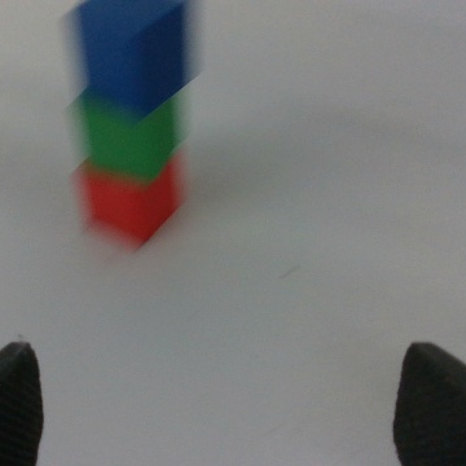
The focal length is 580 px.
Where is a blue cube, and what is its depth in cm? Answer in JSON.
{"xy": [131, 30], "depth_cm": 30.7}
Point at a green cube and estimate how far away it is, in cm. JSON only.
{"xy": [131, 143], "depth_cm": 34.8}
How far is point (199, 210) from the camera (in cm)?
43.0
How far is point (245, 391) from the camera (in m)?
0.332
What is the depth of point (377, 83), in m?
0.527
